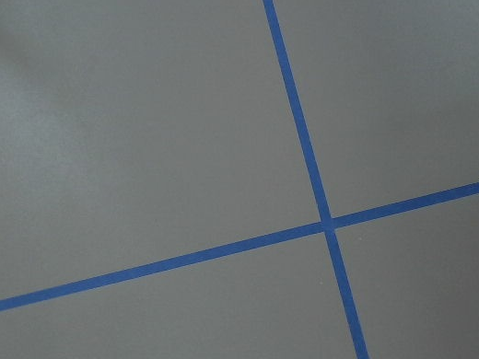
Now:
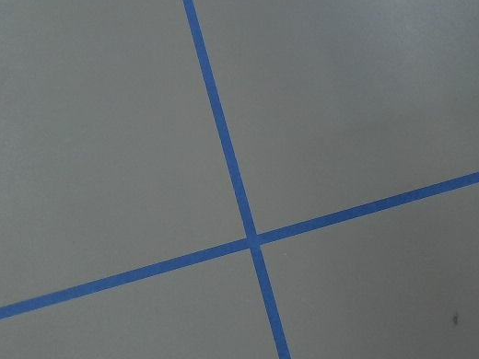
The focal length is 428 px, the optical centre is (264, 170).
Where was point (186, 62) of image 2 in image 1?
[262, 47]
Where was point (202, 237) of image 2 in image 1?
[276, 219]
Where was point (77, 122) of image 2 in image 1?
[159, 107]
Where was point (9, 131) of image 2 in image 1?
[97, 114]
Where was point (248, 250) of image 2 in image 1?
[322, 234]
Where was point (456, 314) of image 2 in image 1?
out of view
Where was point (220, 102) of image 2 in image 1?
[295, 86]
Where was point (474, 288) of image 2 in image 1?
out of view
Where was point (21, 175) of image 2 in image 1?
[108, 156]
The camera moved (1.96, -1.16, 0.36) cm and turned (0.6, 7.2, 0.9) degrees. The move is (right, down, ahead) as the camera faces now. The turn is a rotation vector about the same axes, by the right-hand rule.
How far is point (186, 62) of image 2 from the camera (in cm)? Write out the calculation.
Match in image 1: (262, 47)
Lens distortion: small
Without the rotation = (262, 47) rotated by (-0.6, -7.2, -0.9) degrees = (206, 51)
Shift in x = 206 - 186 = 20 px
Pixels from centre = 206 - 264 = -58 px
Depth = (focal length * move right - pixels from centre * move ahead) / shift = (428 * 1.96 - (-58) * 0.36) / 20 = (838.88 - (-20.88)) / 20 = 859.76 / 20 = 43.0 cm
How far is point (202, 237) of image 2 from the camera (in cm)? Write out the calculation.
Match in image 1: (276, 219)
Lens distortion: small
Without the rotation = (276, 219) rotated by (-0.6, -7.2, -0.9) degrees = (223, 224)
Shift in x = 223 - 202 = 21 px
Pixels from centre = 223 - 264 = -41 px
Depth = (focal length * move right - pixels from centre * move ahead) / shift = (428 * 1.96 - (-41) * 0.36) / 21 = (838.88 - (-14.76)) / 21 = 853.64 / 21 = 40.6 cm
